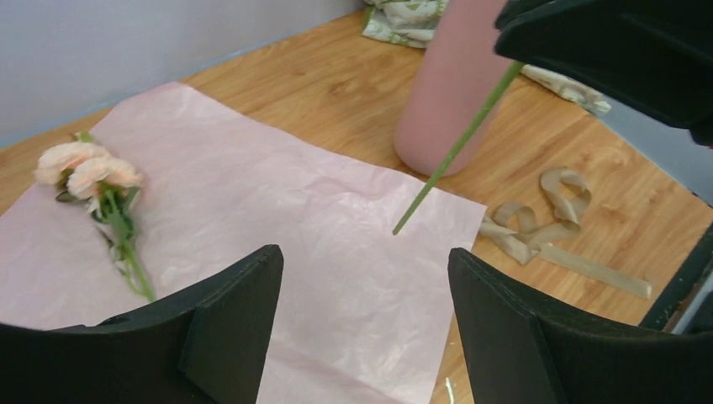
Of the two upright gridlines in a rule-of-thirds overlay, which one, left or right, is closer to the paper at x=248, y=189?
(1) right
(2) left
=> (2)
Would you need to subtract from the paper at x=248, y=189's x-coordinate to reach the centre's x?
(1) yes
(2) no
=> (2)
